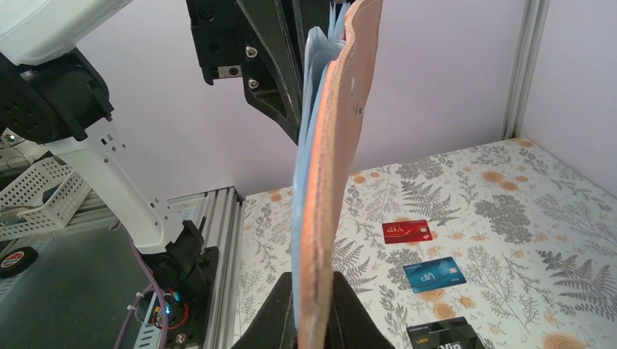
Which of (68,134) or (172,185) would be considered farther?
(172,185)

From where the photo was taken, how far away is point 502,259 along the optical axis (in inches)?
19.93

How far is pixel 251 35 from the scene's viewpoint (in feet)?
0.508

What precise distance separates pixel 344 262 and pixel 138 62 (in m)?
0.565

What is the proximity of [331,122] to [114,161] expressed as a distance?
0.381m

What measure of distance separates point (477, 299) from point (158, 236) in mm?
475

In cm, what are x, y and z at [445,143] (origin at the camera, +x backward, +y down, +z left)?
(-80.1, -8.7, -35.0)

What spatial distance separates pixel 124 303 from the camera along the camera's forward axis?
57.0 cm

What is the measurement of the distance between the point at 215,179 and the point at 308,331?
2.541ft

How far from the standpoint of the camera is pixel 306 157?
84 millimetres

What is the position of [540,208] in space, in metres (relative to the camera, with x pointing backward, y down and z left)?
(-0.575, 0.058, -0.429)

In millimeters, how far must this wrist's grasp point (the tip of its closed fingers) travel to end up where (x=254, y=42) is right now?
118

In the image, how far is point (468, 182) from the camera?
66.9 cm

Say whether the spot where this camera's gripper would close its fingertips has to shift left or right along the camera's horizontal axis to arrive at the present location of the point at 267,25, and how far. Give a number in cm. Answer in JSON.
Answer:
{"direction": "left", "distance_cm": 2.2}

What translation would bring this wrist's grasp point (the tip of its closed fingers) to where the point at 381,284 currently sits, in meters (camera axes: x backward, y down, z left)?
(-0.416, 0.142, -0.116)

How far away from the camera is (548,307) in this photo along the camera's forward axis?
43.3cm

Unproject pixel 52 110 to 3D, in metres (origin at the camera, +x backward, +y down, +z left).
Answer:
(-0.318, -0.069, 0.265)

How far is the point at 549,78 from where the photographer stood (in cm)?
65.3

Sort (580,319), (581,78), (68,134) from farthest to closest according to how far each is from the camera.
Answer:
(581,78) > (580,319) > (68,134)

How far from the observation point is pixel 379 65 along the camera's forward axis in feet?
2.219

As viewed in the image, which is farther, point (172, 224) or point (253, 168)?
point (253, 168)

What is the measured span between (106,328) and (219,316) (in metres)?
0.203

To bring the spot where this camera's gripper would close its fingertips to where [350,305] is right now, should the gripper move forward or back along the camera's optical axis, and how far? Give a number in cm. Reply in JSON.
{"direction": "back", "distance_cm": 2.6}

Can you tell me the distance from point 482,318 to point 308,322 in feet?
1.564

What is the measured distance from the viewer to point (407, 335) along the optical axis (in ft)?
1.442

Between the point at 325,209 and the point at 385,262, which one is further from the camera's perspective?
the point at 385,262

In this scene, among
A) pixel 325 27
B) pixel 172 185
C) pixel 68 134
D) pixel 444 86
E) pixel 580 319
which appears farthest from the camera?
pixel 172 185
